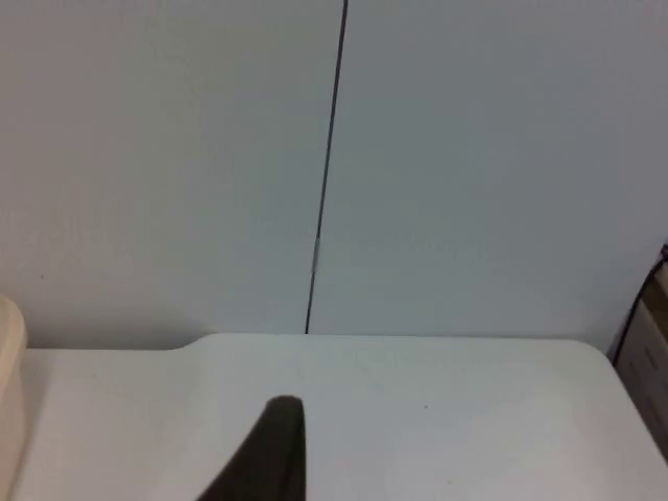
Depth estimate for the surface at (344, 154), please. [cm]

60.6

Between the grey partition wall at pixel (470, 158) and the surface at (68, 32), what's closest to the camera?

surface at (68, 32)

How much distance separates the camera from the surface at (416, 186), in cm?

63.9

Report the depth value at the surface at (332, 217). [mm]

656

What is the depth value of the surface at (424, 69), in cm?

55.4

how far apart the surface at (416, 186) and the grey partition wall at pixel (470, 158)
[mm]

58

